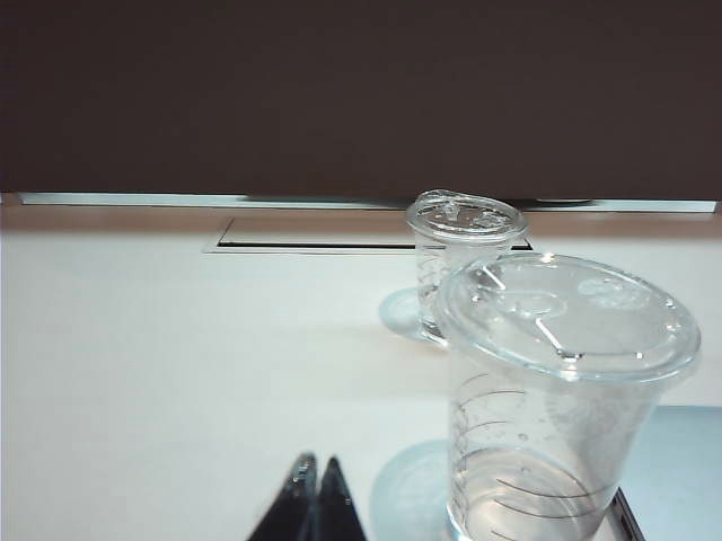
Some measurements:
Quick check: how far is the spot at pixel [81, 144] from the spot at pixel [415, 76]?
A: 26.1 cm
B: 44.8 cm
B: 44.8 cm
I want to know how far the spot at pixel [81, 144] is from the camera.
A: 12.4 cm
B: 21.9 cm
C: 38.7 cm
D: 68.4 cm
D: 68.4 cm
Give the depth of the spot at pixel [415, 76] relative to the camera.
A: 30.8 cm
B: 7.3 cm
C: 15.0 cm
D: 63.5 cm
D: 63.5 cm
The spot at pixel [334, 285] or the spot at pixel [641, 315]: which one is farther away from the camera?
A: the spot at pixel [334, 285]
B: the spot at pixel [641, 315]
A: the spot at pixel [334, 285]
Estimate depth: the spot at pixel [643, 256].
A: 128.3 cm
B: 61.1 cm
C: 269.5 cm
D: 29.1 cm
B: 61.1 cm
Which is closest to the camera between the spot at pixel [575, 249] and the spot at pixel [339, 317]?
A: the spot at pixel [339, 317]
B: the spot at pixel [575, 249]
A: the spot at pixel [339, 317]
Distance between the spot at pixel [641, 315] and the spot at pixel [334, 285] please
A: 36.6 cm
B: 106.6 cm
C: 62.4 cm
D: 182.0 cm
A: 36.6 cm
